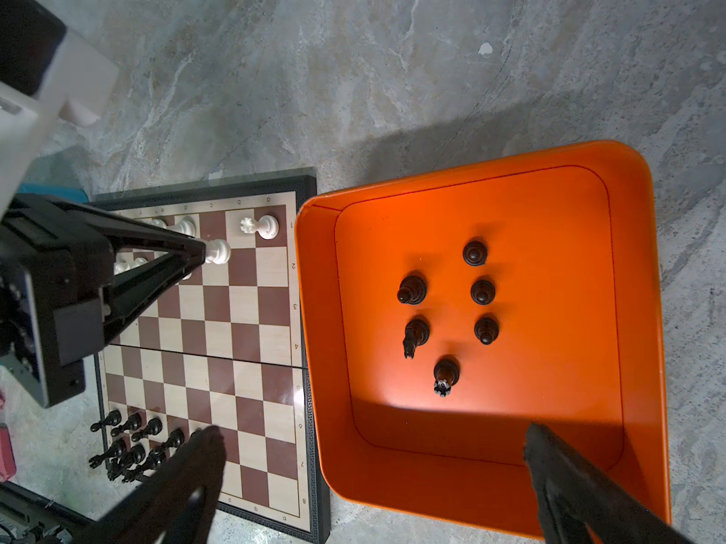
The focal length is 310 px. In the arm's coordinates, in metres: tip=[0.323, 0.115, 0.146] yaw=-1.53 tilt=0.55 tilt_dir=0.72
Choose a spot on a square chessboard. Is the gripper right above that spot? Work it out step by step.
Square chessboard: at (205, 363)
Going straight down, the gripper lands at: (437, 333)
Gap right in the image ≈ -0.213 m
Gap up in the image ≈ -0.043 m
Image right, in the arm's axes = (cos(yaw), sin(yaw)) = (cos(-1.53), sin(-1.53)) = (0.041, -0.999)
Image up, in the arm's axes = (-sin(yaw), cos(yaw)) = (0.999, 0.041)
Move = gap right × image right + gap up × image up = -0.213 × (0.041, -0.999) + (-0.043) × (0.999, 0.041) = (-0.052, 0.211) m
Goal = tip + move = (0.323, 0.115) + (-0.052, 0.211) = (0.271, 0.326) m
Distance to move = √((-0.052)² + 0.211²) = 0.217 m
Lined up (within 0.02 m)? 0.217 ≥ 0.02, so no
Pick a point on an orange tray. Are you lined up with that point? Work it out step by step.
Orange tray: at (417, 452)
Going straight down, the gripper lands at: (437, 333)
Gap right in the image ≈ -0.015 m
Gap up in the image ≈ -0.087 m
Image right, in the arm's axes = (cos(yaw), sin(yaw)) = (cos(-1.53), sin(-1.53)) = (0.041, -0.999)
Image up, in the arm's axes = (-sin(yaw), cos(yaw)) = (0.999, 0.041)
Move = gap right × image right + gap up × image up = -0.015 × (0.041, -0.999) + (-0.087) × (0.999, 0.041) = (-0.088, 0.011) m
Goal = tip + move = (0.323, 0.115) + (-0.088, 0.011) = (0.235, 0.126) m
Distance to move = √((-0.088)² + 0.011²) = 0.089 m
Lined up (within 0.02 m)? 0.089 ≥ 0.02, so no
